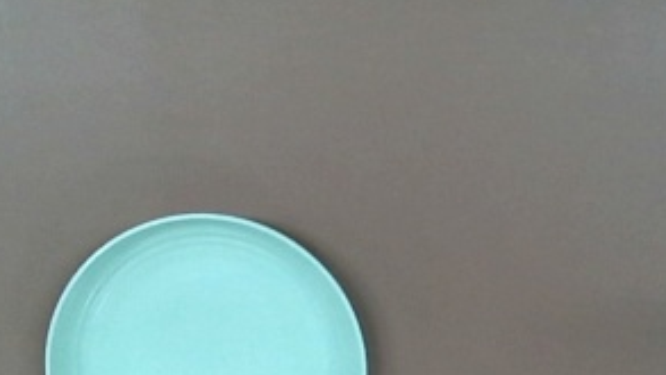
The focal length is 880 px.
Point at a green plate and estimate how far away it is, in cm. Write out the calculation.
Pixel: (207, 367)
Endpoints: (46, 369), (367, 369)
Size in the image = 367 - 46 = 321 px
Physical size ≈ 19.9 cm
Distance = focal length · physical size / size in the image = 880 · 19.9 / 321 = 54.6 cm
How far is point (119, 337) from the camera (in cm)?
55.9
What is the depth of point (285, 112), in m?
0.534
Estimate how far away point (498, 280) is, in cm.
55.3
